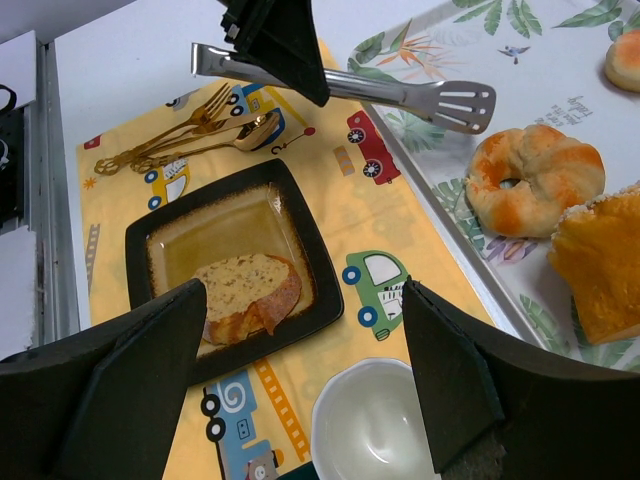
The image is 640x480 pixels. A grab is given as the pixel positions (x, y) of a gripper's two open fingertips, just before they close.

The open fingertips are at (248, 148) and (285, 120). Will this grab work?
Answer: No

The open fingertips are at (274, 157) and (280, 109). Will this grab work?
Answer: Yes

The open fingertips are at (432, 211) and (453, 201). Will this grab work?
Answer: Yes

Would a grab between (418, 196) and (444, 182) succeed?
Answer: Yes

